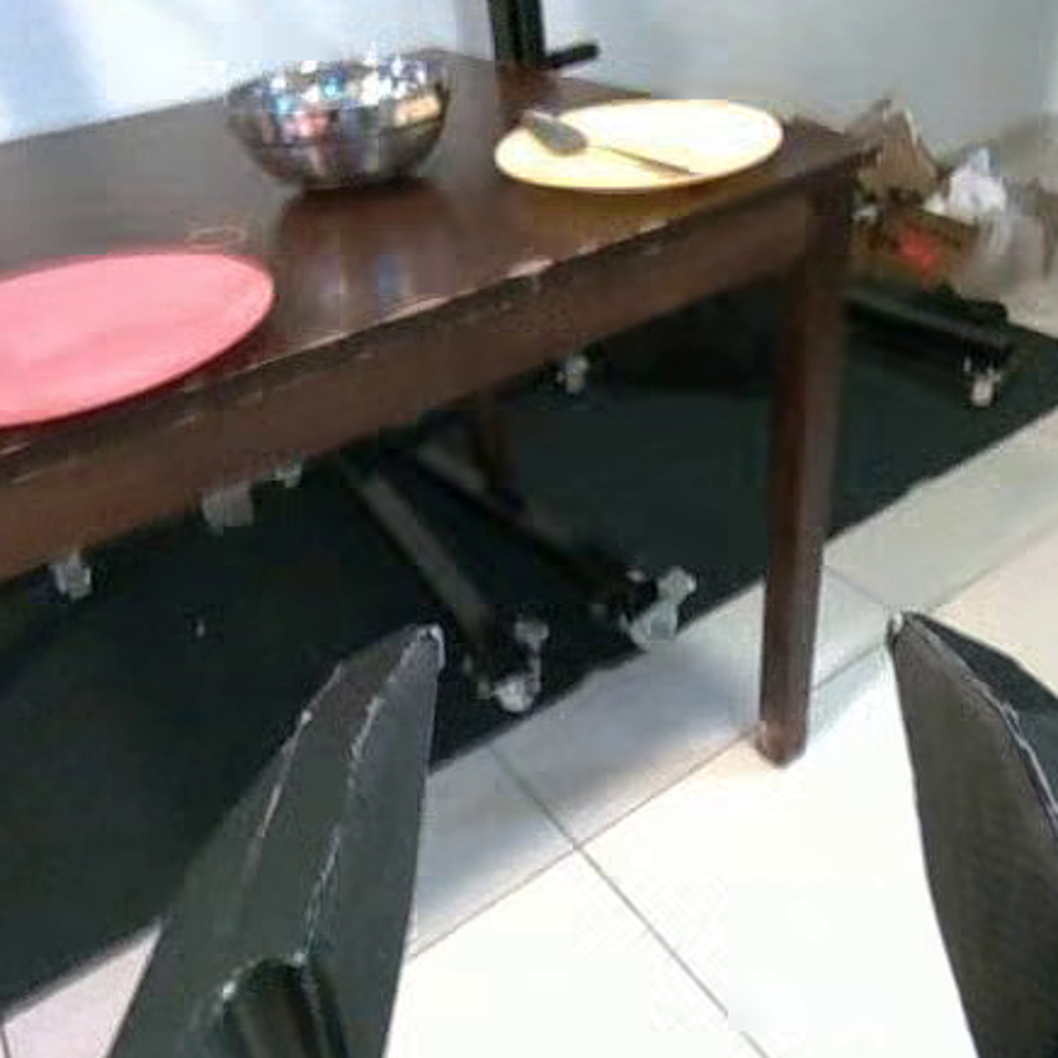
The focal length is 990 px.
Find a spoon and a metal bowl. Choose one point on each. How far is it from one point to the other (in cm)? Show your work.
Spoon: pixel (559, 137), depth: about 71.7 cm
Metal bowl: pixel (326, 124), depth: about 66.0 cm
Difference in the image plane: about 15.5 cm
Depth difference = 71.7 - 66.0 = 5.7 cm
Total distance = sqrt(difference in the image plane^2 + depth difference^2) = sqrt(15.5^2 + 5.7^2) = 16.5 cm
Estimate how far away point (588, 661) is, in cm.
116.4
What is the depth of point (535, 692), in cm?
110.6
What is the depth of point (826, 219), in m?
0.71
